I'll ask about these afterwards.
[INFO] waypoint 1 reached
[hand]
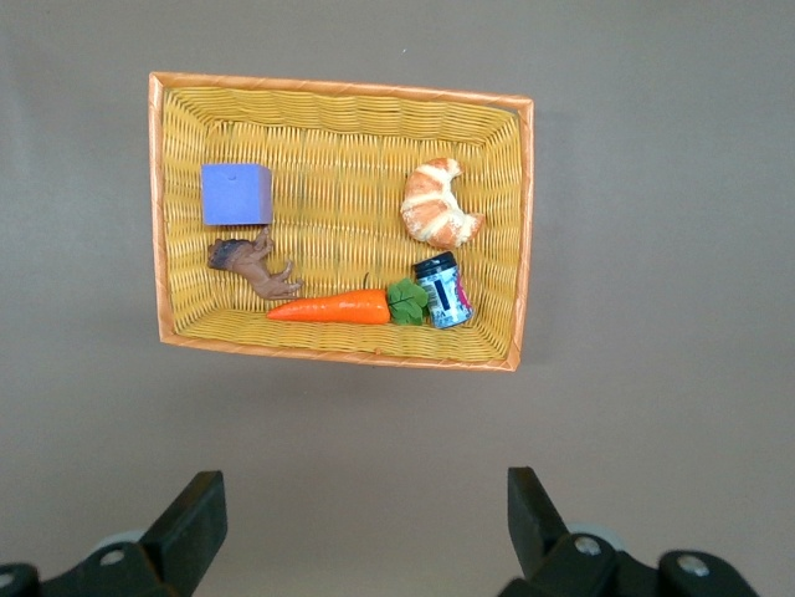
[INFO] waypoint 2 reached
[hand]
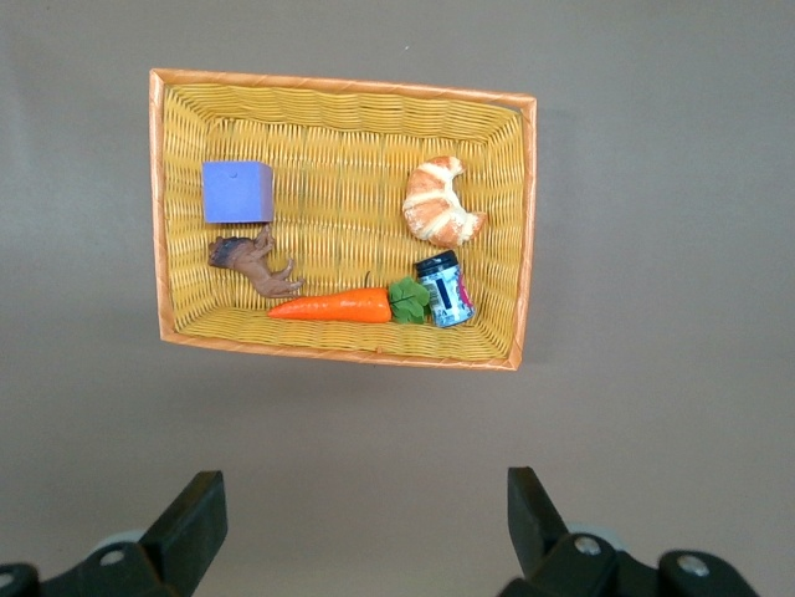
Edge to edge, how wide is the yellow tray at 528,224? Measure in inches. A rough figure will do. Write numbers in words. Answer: Sixteen inches.
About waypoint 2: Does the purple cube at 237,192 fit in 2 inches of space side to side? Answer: No.
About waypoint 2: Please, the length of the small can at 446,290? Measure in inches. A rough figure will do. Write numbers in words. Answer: Three inches.
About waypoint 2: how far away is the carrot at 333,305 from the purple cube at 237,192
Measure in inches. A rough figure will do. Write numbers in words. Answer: Six inches.
